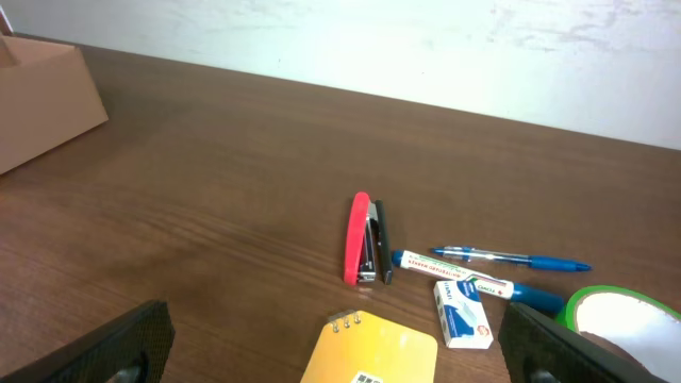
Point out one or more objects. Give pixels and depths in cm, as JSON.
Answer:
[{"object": "yellow spiral notepad", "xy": [371, 356], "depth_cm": 23.1}, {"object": "small blue-and-white pack", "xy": [462, 312], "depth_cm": 25.8}, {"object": "white marker", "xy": [436, 267], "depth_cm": 29.5}, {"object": "hollow green tape roll", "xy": [628, 318], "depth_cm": 24.4}, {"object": "blue pen", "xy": [511, 259], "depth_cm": 31.6}, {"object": "glossy red stapler", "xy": [362, 239], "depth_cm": 30.9}]

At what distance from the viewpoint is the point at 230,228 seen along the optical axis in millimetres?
340

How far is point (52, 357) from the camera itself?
0.204 ft

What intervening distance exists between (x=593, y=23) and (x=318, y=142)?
0.406 m

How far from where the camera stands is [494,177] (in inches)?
16.95

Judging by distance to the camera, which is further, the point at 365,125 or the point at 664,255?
the point at 365,125

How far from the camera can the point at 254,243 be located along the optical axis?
0.326 meters

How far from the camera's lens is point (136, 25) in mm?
699

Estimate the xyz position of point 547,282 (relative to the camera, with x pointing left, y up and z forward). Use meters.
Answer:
(-0.186, -0.082, 0.304)

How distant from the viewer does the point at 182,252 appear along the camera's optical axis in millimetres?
313

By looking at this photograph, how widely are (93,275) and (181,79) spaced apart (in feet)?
1.489

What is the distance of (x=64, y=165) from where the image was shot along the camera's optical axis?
410 mm

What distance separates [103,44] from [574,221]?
93.5 centimetres

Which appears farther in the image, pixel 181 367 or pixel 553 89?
pixel 553 89

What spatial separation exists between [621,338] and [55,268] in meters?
0.456

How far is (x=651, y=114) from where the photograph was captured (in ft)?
1.639

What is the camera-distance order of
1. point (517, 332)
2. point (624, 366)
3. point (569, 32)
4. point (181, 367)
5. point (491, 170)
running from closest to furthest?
point (624, 366) < point (517, 332) < point (181, 367) < point (491, 170) < point (569, 32)

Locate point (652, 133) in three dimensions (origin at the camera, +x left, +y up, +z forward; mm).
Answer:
(-473, 85, 512)
